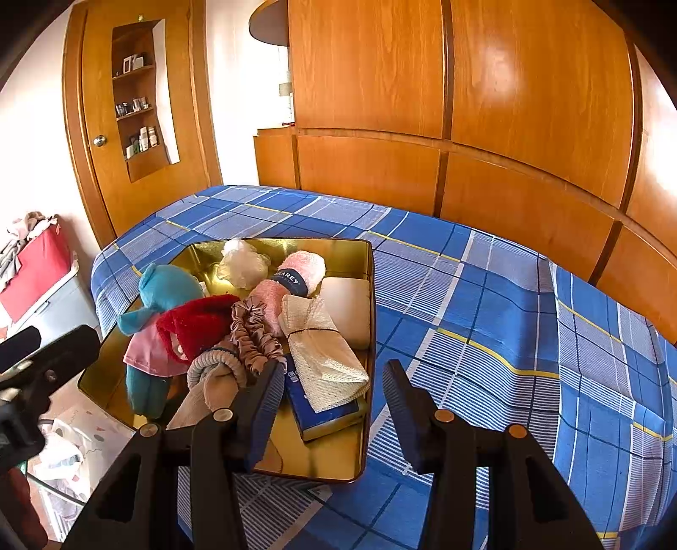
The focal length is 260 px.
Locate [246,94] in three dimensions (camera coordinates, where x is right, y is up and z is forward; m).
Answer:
(-0.496, 1.158, 1.107)

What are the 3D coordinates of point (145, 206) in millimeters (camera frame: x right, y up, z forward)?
(-1196, 576, 1279)

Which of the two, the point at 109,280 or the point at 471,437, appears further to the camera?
the point at 109,280

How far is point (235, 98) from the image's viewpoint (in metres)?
1.16

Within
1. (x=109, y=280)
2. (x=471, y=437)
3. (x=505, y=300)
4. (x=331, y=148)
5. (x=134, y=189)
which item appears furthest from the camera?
(x=134, y=189)

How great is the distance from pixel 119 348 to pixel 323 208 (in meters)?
0.45

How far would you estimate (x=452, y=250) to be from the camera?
0.38 meters

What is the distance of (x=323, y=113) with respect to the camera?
0.49m

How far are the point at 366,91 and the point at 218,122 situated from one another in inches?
58.30

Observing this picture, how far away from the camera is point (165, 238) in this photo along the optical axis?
1.582ft

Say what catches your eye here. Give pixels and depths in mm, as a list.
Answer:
- grey knotted sock [212, 381]: 174 mm

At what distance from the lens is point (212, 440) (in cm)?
6.2

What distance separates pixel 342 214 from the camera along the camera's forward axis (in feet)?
1.62

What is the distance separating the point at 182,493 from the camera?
138mm

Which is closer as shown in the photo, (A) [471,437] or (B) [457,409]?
(A) [471,437]

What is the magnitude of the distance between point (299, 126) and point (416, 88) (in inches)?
12.40

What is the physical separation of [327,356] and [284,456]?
8.8cm

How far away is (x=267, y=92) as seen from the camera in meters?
1.03
